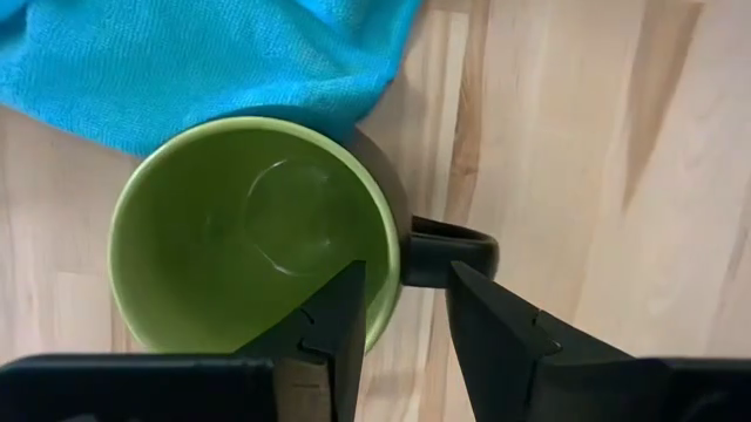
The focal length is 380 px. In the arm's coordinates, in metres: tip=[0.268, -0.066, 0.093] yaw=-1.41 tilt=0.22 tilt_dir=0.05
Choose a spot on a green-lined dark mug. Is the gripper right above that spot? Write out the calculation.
Green-lined dark mug: at (256, 204)
Going straight down, the gripper lands at: (408, 267)
Gap right in the image ≈ -0.067 m
Gap up in the image ≈ 0.014 m
Image right, in the arm's axes = (cos(yaw), sin(yaw)) = (cos(-1.41), sin(-1.41)) = (0.160, -0.987)
Image up, in the arm's axes = (-sin(yaw), cos(yaw)) = (0.987, 0.160)
Move = gap right · image right + gap up · image up = -0.067 · (0.160, -0.987) + 0.014 · (0.987, 0.160) = (0.003, 0.068) m
Target = tip + move = (0.268, -0.066) + (0.003, 0.068) = (0.271, 0.002) m
Length of the move = √(0.003² + 0.068²) = 0.068 m
Lined up (within 0.02 m)? 0.068 ≥ 0.02, so no
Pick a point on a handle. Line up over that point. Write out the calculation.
Handle: at (444, 244)
Going straight down, the gripper lands at: (408, 267)
Gap right in the image ≈ 0.012 m
Gap up in the image ≈ 0.006 m
Image right, in the arm's axes = (cos(yaw), sin(yaw)) = (cos(-1.41), sin(-1.41)) = (0.160, -0.987)
Image up, in the arm's axes = (-sin(yaw), cos(yaw)) = (0.987, 0.160)
Move = gap right · image right + gap up · image up = 0.012 · (0.160, -0.987) + 0.006 · (0.987, 0.160) = (0.008, -0.011) m
Target = tip + move = (0.268, -0.066) + (0.008, -0.011) = (0.276, -0.077) m
Length of the move = √(0.008² + (-0.011)²) = 0.014 m
Lined up already (within 0.02 m)? 0.014 < 0.02, so yes
